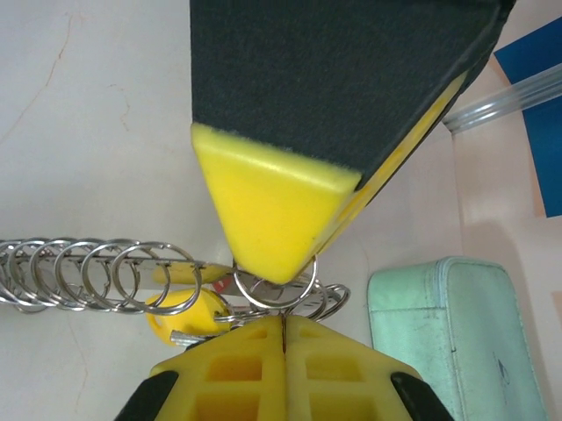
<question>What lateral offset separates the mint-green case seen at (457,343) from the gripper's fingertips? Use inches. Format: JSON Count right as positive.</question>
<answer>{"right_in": 6.5}</answer>
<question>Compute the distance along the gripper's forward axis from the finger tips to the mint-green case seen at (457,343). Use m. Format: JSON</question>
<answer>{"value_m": 0.167}</answer>
